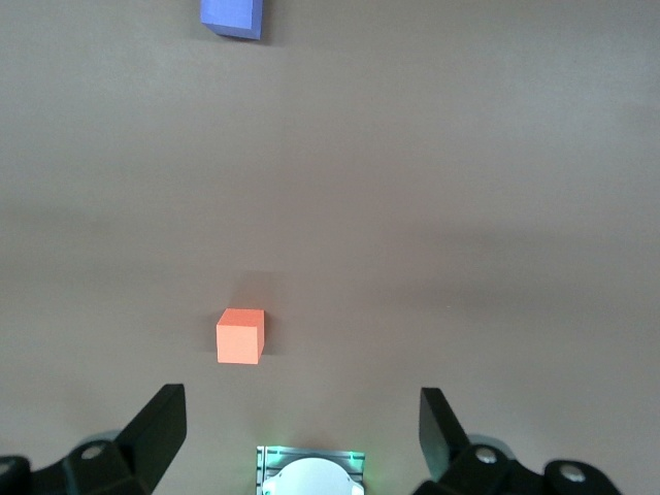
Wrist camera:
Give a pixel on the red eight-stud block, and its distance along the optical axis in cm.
There isn't a red eight-stud block in this view.
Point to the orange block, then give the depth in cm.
column 239, row 336, 58.8 centimeters
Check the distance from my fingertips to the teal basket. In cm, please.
I can't answer that: there isn't a teal basket in the photo.
